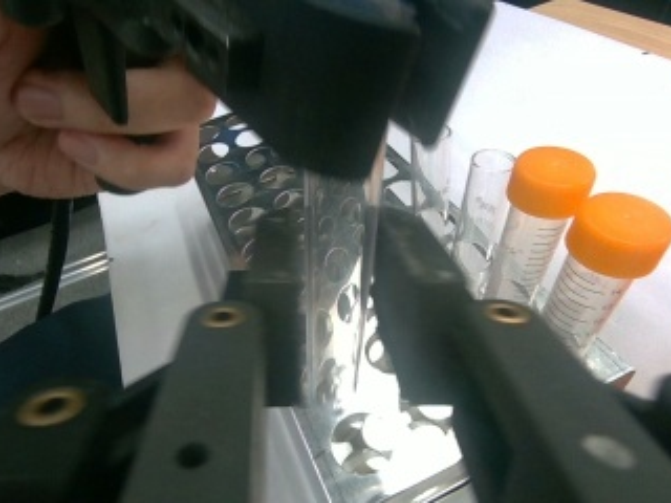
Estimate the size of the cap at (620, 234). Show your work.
Real size: about 2.1 cm
Edges: (601, 273), (638, 198)
Apparent size = sqrt((638 - 601)^2 + (273 - 198)^2) = 84 px
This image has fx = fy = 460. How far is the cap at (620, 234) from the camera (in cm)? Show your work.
Depth = focal length * real size / apparent size = 460 * 2.1 / 84 = 11.5 cm
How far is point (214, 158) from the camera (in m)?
0.26
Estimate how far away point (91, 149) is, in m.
0.15
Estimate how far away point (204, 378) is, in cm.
6.0
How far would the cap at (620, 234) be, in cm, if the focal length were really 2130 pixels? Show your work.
Depth = focal length * real size / apparent size = 2130 * 2.1 / 84 = 53.2 cm
